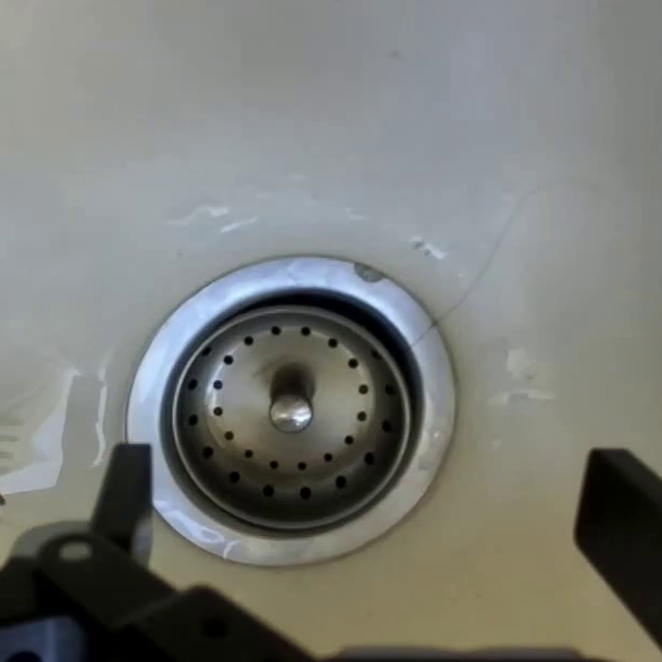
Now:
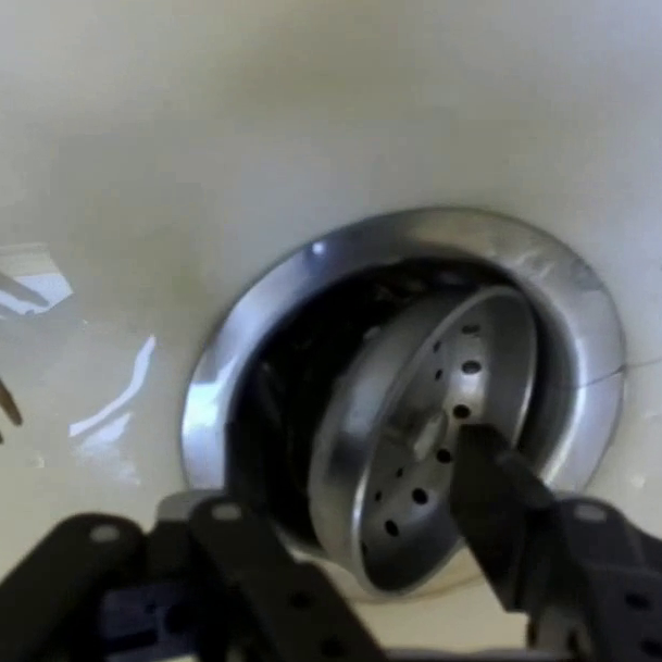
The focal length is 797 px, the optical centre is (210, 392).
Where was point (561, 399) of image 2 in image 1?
[406, 359]
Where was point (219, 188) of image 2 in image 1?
[88, 310]
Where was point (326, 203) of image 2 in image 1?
[162, 293]
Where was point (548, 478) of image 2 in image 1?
[423, 420]
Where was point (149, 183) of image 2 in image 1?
[43, 323]
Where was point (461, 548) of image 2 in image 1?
[383, 494]
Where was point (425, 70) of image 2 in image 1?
[184, 191]
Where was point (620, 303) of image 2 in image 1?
[402, 281]
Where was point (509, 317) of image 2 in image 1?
[332, 318]
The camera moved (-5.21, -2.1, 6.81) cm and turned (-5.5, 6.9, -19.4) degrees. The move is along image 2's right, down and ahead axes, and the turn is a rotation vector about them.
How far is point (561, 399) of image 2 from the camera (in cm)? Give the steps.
Same point in image 1: (406, 359)
Lens distortion: small
Without the rotation = (406, 359) rotated by (5.5, -6.9, 19.4) degrees = (322, 335)
Disparity in x = 322 − 561 = -239 px
Pixels from centre = 322 − 210 = 112 px
Depth = (focal length × move right − pixels from centre × move ahead) ÷ disparity = (797 × (-5.21) − 112 × 6.81) ÷ (-239) = (-4152.37 − 762.72) ÷ (-239) = -4915.09 ÷ (-239) = 20.6 cm
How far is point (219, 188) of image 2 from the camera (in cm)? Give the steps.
Same point in image 1: (88, 310)
Lens distortion: small
Without the rotation = (88, 310) rotated by (5.5, -6.9, 19.4) degrees = (35, 176)
Disparity in x = 35 − 219 = -184 px
Pixels from centre = 35 − 210 = -175 px
Depth = (focal length × move right − pixels from centre × move ahead) ÷ disparity = (797 × (-5.21) − (-175) × 6.81) ÷ (-184) = (-4152.37 − (-1191.75)) ÷ (-184) = -2960.62 ÷ (-184) = 16.1 cm
